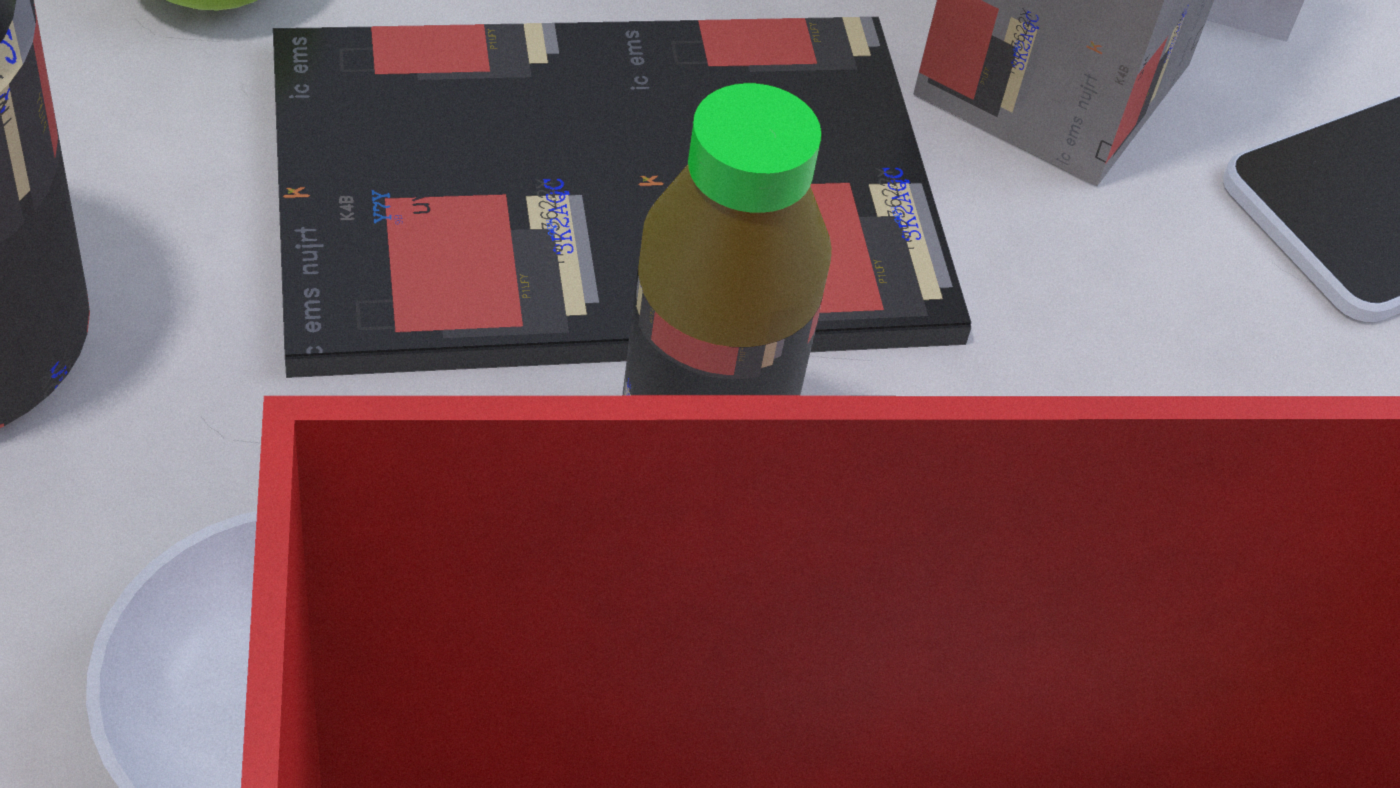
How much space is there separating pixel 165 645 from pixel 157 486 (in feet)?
0.19

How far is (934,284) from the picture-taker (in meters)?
0.62

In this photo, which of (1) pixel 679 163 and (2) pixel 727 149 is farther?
(1) pixel 679 163

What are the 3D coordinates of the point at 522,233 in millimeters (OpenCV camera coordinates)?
(-53, -48, 618)

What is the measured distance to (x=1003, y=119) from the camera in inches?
26.49

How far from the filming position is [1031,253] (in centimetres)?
64.8

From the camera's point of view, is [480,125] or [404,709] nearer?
[404,709]

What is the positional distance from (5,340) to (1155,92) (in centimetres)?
36.7

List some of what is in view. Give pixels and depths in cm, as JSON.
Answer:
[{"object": "bottle", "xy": [733, 255], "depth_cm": 49.4}]

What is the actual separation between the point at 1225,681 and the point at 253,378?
0.30 meters

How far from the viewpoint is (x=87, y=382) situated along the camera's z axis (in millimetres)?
578

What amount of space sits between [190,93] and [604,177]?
0.14 metres

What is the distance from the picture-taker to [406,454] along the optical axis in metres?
0.31

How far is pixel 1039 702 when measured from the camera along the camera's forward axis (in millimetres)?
386

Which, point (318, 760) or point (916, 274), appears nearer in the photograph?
point (318, 760)

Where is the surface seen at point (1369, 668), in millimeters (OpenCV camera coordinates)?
(125, 51, 387)

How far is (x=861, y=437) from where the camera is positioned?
12.49 inches

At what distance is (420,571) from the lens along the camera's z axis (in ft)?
1.10
